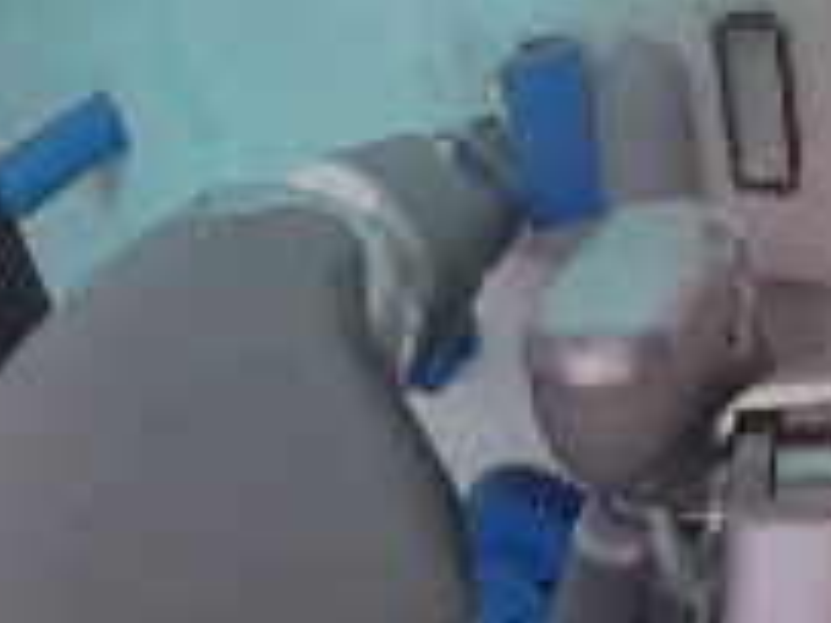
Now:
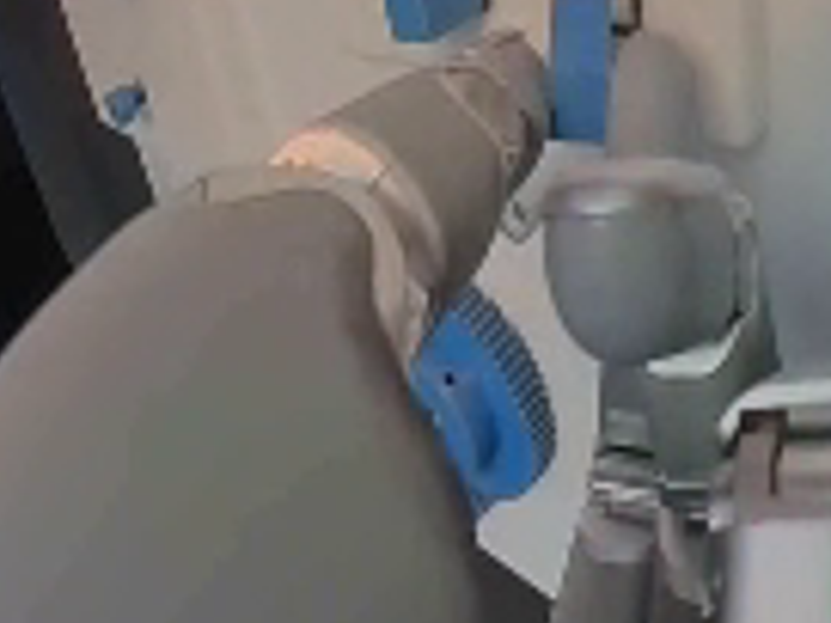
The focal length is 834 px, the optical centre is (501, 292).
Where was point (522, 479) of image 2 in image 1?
out of view
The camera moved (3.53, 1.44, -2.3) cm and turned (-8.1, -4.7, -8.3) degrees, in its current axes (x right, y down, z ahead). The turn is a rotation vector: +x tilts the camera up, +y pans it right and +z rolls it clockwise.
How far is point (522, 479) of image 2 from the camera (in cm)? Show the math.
Match in image 1: out of view, so can't triangulate
Depth by eye ≈ 22.9 cm
